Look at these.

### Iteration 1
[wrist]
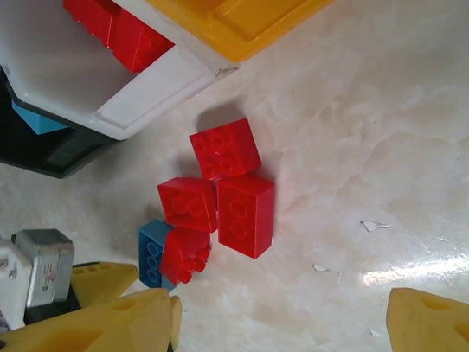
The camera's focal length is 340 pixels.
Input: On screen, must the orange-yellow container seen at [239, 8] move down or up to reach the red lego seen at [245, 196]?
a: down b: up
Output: a
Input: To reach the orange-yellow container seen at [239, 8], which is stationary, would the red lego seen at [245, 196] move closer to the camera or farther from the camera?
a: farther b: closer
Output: b

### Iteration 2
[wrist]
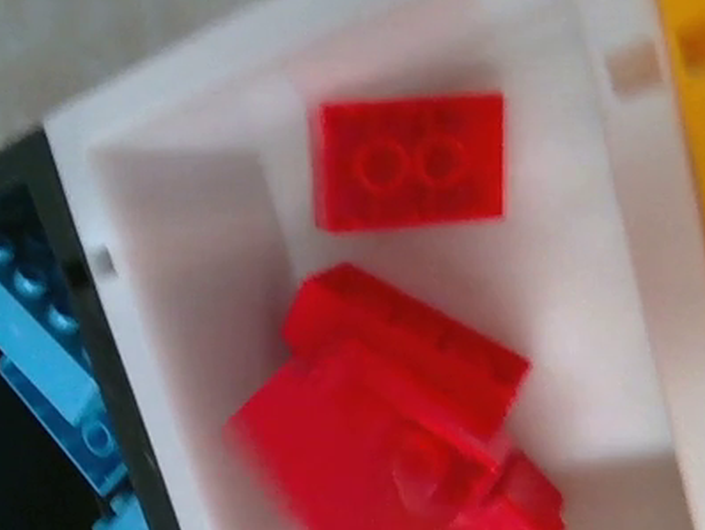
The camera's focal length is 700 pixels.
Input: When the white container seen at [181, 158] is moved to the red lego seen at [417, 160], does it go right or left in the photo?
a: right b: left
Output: a
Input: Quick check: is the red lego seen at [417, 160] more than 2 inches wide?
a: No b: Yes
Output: a
